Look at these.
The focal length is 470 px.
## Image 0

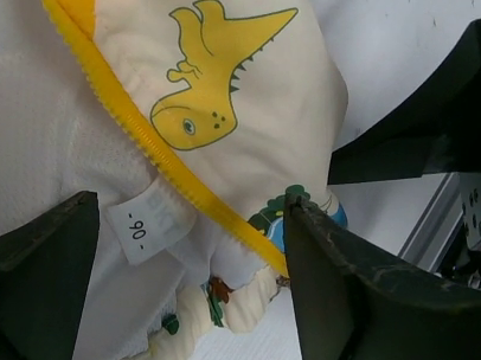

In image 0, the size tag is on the left.
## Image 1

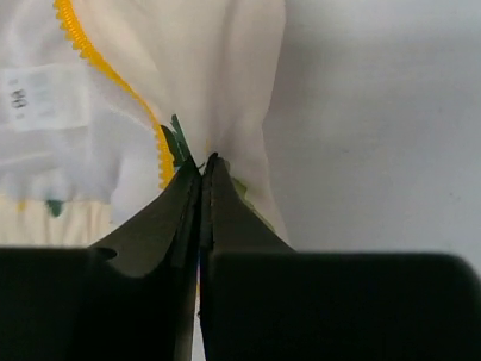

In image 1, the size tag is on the left.
